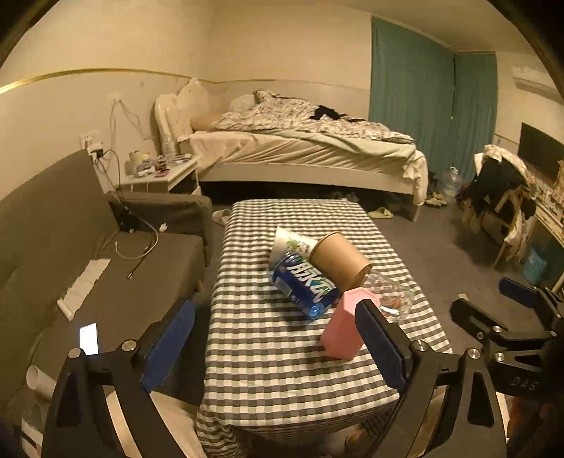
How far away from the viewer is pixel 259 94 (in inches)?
67.31

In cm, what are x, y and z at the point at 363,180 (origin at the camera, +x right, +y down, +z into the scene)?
(66.0, -45.1, 145.7)

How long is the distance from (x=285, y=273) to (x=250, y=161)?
1.295 metres

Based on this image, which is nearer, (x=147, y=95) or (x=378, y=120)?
(x=147, y=95)

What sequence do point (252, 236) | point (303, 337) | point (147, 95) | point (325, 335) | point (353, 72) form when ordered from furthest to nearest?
point (353, 72), point (147, 95), point (252, 236), point (303, 337), point (325, 335)

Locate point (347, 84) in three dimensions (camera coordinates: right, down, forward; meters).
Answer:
(0.961, -2.051, 2.173)

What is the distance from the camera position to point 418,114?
2268 millimetres

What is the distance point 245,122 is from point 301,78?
1.529 meters

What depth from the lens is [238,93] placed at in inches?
91.77

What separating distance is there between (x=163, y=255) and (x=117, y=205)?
38.8 centimetres

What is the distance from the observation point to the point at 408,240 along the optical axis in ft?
4.524

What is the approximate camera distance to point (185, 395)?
55.9 centimetres

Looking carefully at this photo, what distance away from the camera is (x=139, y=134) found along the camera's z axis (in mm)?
1108

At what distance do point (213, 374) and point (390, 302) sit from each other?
10.75 inches

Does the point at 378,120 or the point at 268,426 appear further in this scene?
the point at 378,120

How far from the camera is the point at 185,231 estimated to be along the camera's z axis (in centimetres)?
87.1

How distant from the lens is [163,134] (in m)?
1.248
